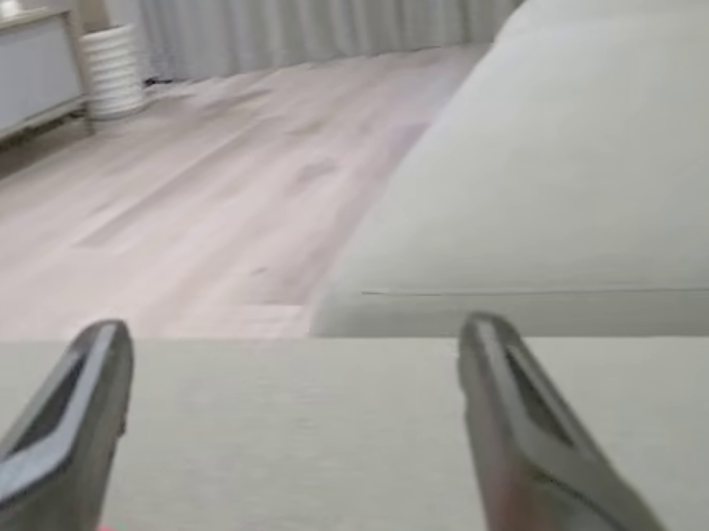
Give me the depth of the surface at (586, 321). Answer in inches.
Its depth is about 21.9 inches.
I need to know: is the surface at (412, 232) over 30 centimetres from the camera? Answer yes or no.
yes
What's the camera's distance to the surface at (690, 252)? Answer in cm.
Its depth is about 55.9 centimetres.
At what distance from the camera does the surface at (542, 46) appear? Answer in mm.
1252 millimetres or so.
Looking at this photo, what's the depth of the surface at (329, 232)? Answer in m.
About 1.713 metres.
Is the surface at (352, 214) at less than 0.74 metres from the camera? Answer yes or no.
no
